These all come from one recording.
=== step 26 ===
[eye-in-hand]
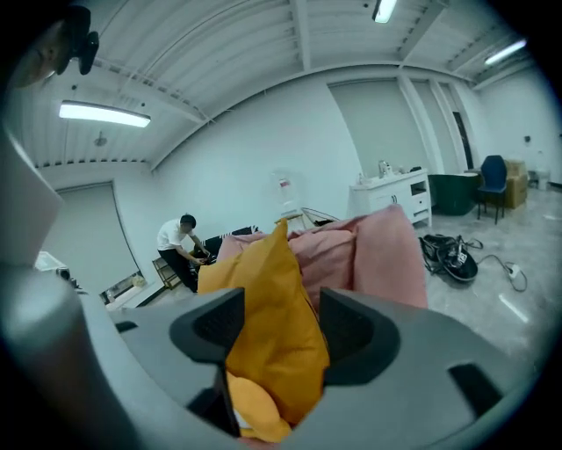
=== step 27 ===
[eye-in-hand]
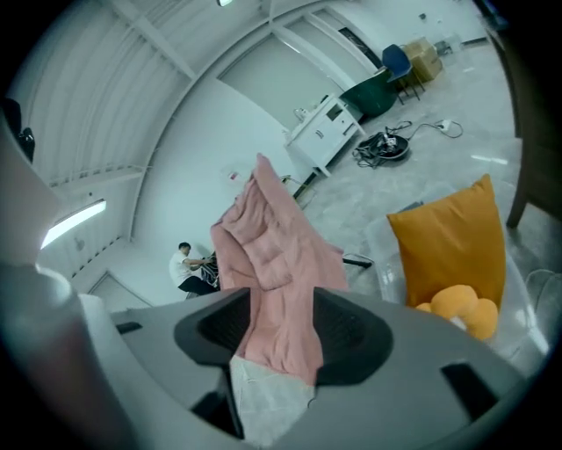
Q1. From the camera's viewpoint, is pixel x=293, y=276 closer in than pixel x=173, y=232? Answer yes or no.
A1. yes

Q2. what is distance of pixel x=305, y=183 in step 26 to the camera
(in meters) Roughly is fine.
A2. I'd say 1.9 meters.

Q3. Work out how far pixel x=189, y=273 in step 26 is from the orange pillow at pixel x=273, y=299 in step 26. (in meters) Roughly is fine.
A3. Roughly 2.4 meters.

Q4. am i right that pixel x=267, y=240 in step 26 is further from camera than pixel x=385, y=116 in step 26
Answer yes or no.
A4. no

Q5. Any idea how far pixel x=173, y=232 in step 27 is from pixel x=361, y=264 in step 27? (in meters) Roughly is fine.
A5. 3.3 meters

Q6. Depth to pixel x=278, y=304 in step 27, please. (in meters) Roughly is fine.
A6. Pixel x=278, y=304 in step 27 sits about 0.6 meters away.

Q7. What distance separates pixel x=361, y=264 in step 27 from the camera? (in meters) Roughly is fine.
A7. 0.8 meters.

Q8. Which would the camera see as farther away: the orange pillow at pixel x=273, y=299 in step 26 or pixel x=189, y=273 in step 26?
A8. Pixel x=189, y=273 in step 26 is further.

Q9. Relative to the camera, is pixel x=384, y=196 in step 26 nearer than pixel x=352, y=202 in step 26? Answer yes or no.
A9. yes

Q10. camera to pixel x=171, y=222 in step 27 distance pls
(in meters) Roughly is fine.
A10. Roughly 2.3 meters from the viewpoint.

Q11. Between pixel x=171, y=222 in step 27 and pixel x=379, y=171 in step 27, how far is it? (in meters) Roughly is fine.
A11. 3.5 meters or so.

